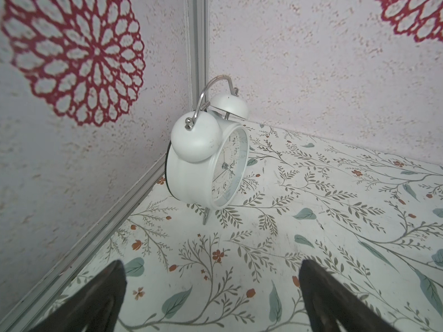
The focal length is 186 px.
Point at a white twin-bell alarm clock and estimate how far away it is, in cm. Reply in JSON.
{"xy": [203, 163], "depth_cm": 17.8}
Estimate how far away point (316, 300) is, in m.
0.076
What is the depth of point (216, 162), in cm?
17.9
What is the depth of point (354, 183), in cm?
28.7
